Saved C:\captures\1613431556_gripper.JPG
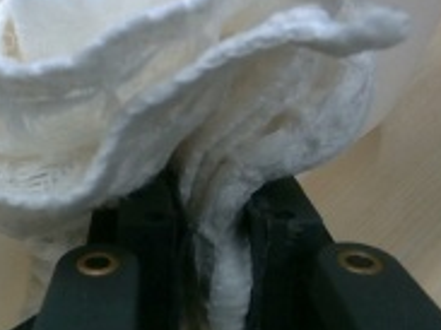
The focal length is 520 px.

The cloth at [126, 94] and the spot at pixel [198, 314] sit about 38 mm from each other.
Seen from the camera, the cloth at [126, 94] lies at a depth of 81 mm.
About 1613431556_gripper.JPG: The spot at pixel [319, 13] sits 81 mm from the camera.
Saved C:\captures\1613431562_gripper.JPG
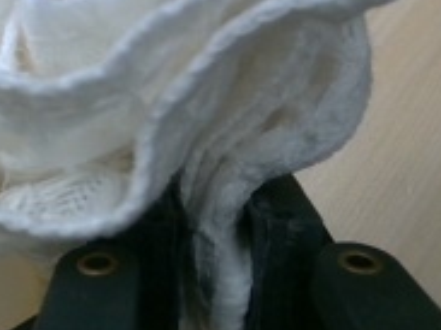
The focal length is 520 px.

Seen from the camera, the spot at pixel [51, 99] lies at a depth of 78 mm.
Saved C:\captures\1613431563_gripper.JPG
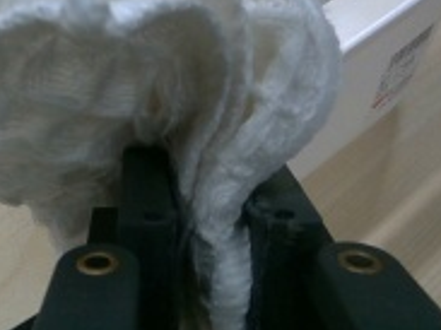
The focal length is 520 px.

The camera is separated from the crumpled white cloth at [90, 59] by 81 mm.
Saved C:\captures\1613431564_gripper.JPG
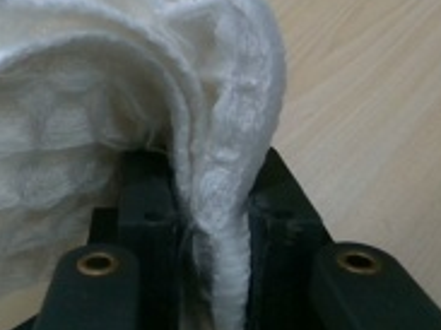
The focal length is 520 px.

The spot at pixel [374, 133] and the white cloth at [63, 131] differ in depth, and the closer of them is the white cloth at [63, 131].
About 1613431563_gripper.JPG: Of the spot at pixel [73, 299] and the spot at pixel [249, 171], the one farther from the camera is the spot at pixel [249, 171].
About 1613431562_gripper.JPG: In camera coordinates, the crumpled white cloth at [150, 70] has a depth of 79 mm.
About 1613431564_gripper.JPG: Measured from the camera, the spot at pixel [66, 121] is 89 mm away.
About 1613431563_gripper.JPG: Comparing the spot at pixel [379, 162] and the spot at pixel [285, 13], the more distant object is the spot at pixel [379, 162].
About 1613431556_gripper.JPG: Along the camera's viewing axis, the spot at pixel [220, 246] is 87 mm out.
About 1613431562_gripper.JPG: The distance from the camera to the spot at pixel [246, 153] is 85 mm.
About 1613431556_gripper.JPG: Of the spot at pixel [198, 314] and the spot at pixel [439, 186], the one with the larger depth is the spot at pixel [439, 186].
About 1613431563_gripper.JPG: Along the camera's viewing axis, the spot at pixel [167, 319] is 79 mm out.
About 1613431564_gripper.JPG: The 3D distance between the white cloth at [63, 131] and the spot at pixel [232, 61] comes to 32 mm.
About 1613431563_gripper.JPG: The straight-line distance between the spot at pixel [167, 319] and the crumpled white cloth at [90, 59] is 42 mm.
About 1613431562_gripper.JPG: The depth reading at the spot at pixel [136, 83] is 79 mm.
